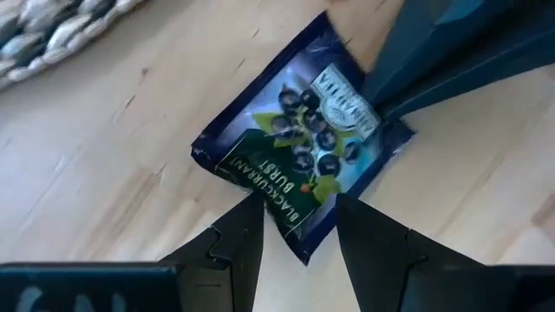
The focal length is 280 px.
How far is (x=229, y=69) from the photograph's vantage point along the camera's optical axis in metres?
0.102

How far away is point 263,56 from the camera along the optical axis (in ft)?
0.340

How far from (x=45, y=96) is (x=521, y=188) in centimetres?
21.1

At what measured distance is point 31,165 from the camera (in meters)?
0.093

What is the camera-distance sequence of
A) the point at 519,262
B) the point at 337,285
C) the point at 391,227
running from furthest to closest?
the point at 519,262 > the point at 337,285 > the point at 391,227

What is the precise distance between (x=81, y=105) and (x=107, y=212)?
0.038 m

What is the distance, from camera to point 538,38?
0.244 ft

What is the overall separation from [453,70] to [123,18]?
11.0 centimetres

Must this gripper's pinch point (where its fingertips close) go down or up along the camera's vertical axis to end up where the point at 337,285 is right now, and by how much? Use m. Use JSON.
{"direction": "down", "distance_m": 0.039}

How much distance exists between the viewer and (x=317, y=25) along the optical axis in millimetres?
106

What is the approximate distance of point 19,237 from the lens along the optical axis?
0.096 metres

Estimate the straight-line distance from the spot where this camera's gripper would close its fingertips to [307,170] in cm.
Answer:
1.5

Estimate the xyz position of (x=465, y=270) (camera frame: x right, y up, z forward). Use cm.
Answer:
(3.0, -1.8, 4.5)

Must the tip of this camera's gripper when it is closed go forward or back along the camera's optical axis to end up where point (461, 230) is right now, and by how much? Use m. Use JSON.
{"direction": "forward", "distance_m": 0.030}

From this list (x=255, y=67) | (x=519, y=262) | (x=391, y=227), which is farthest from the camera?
(x=519, y=262)

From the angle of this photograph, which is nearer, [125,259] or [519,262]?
[125,259]

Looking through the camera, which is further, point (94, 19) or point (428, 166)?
point (428, 166)

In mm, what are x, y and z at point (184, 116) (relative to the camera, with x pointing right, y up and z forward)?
(-34, 15, 101)

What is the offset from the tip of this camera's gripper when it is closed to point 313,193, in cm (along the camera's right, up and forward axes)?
(0.4, 0.5, 0.6)

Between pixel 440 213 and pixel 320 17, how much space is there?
106 mm

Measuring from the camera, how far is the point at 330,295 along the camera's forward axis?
0.422 ft

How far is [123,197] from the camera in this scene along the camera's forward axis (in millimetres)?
101

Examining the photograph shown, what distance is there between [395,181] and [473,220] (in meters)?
0.052

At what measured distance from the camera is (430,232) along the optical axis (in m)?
0.135

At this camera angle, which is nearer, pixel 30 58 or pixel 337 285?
pixel 30 58

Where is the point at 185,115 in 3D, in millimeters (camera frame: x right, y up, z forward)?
(-34, 16, 101)

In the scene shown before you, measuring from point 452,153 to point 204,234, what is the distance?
0.388 ft
